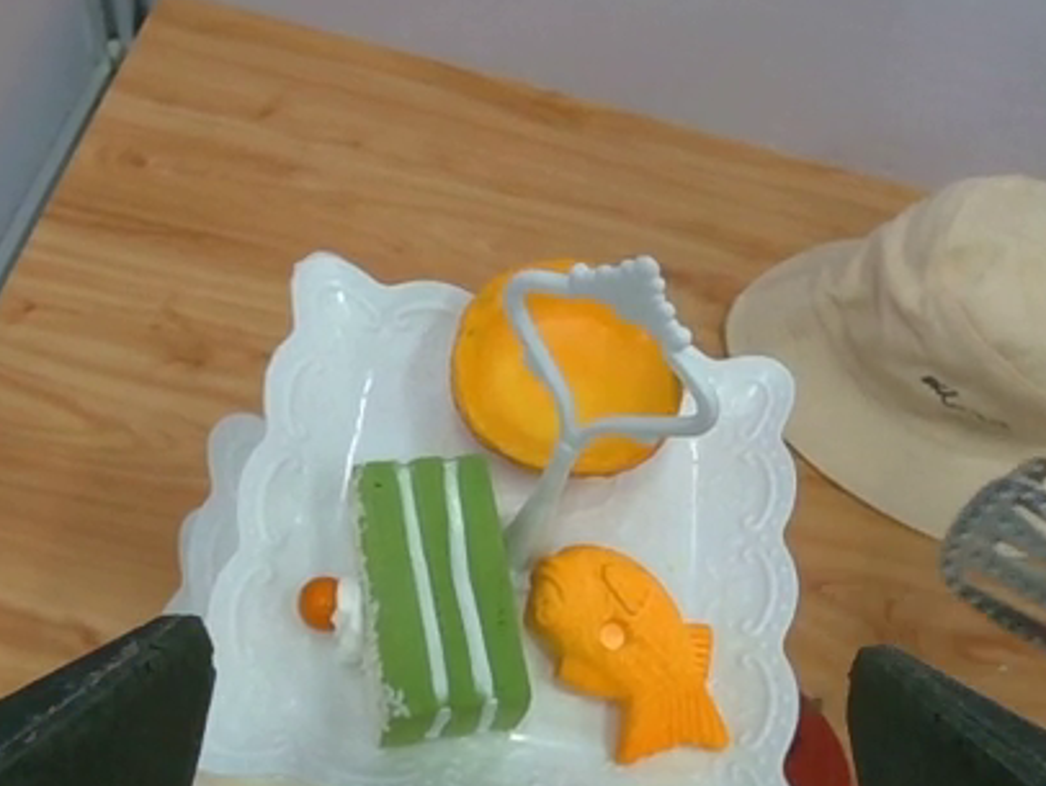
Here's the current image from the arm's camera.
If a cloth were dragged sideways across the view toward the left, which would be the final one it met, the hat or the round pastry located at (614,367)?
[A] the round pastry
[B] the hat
[A] the round pastry
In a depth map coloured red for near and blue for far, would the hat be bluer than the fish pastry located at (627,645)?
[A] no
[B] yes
[B] yes
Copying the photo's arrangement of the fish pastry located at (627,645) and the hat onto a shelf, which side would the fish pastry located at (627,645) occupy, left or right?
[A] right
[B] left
[B] left
